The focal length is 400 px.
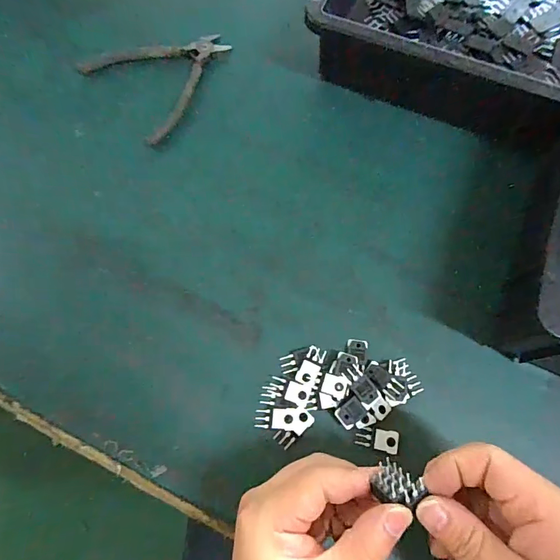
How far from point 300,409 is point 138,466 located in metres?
0.123

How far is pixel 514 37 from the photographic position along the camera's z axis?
1.376 ft

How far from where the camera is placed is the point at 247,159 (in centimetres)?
38.3

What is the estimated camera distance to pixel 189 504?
0.281 metres

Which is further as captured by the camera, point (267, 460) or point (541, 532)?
point (267, 460)

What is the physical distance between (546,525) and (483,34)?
0.449 meters

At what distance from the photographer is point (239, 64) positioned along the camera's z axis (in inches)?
16.54

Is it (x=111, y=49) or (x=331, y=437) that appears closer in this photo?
(x=331, y=437)

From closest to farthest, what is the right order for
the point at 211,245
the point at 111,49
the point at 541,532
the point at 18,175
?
1. the point at 541,532
2. the point at 211,245
3. the point at 18,175
4. the point at 111,49

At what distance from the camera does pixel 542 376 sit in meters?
0.316

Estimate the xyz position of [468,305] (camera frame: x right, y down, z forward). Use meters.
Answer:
(0.156, 0.021, 0.334)

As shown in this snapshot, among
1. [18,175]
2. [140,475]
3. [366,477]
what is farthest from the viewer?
[18,175]

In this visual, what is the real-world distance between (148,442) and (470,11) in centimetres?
53.2

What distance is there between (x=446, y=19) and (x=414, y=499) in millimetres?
463

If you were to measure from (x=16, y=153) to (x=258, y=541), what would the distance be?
1.328 ft

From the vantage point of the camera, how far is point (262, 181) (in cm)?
37.6

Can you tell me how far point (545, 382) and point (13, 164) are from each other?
1.680 feet

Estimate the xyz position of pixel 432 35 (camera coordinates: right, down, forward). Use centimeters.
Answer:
(16.2, -26.0, 42.8)

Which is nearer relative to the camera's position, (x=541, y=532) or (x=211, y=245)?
(x=541, y=532)

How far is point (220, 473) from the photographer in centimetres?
28.8

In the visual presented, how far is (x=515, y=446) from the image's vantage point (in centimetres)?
29.9

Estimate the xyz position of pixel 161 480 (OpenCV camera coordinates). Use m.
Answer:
(-0.085, 0.143, 0.287)

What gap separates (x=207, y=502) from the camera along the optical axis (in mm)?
281
